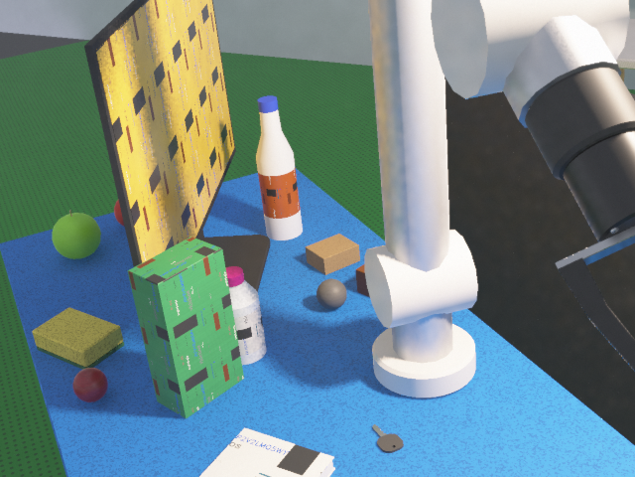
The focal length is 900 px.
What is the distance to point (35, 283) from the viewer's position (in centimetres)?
141.7

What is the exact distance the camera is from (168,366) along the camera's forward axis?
1052 millimetres

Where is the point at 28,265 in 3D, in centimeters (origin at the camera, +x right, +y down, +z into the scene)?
(-48.1, 4.5, 147.4)

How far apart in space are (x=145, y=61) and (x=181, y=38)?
0.19m

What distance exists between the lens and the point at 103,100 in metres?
0.94

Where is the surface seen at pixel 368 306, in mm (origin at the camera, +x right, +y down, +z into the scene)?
(71, 95, 1261)

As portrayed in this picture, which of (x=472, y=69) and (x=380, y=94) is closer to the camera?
(x=472, y=69)

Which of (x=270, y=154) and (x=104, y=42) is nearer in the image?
(x=104, y=42)

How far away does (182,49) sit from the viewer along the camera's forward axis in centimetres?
127.0

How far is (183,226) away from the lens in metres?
1.23

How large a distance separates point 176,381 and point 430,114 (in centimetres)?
42.7

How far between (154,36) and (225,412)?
48.2 centimetres

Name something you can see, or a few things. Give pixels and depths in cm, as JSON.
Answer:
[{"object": "box", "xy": [332, 253], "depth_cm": 134.6}, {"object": "bottle", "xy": [277, 176], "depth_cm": 140.9}, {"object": "ball", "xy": [331, 294], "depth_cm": 123.7}, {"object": "key", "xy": [388, 441], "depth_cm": 100.4}]

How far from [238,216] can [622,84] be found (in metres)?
1.03

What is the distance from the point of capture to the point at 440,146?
957mm

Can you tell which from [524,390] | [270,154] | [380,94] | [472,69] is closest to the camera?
[472,69]

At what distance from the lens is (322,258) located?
52.64 inches

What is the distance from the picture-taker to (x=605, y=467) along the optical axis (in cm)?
94.3
